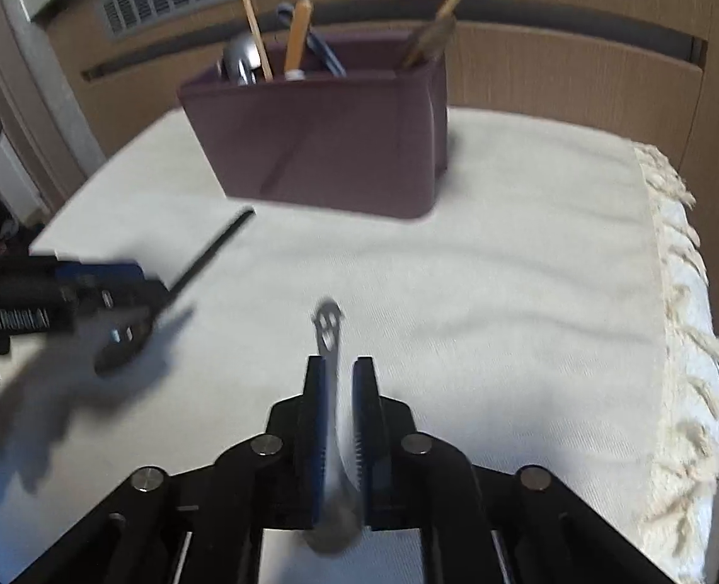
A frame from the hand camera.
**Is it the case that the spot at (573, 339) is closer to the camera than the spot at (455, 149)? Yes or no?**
Yes.

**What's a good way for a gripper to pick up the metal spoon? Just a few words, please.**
Pinch its handle from both sides.

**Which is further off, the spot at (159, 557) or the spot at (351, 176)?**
The spot at (351, 176).

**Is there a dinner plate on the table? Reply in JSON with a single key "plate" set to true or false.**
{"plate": false}

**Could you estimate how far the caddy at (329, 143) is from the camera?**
Approximately 22.4 cm.

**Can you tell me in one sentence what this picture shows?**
Two robot grippers are working over a table with a pale fringed cloth, one around a metal spoon and the other by a dark spoon, with a purple bin of utensils behind them.

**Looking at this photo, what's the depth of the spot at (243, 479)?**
Approximately 6.8 cm.

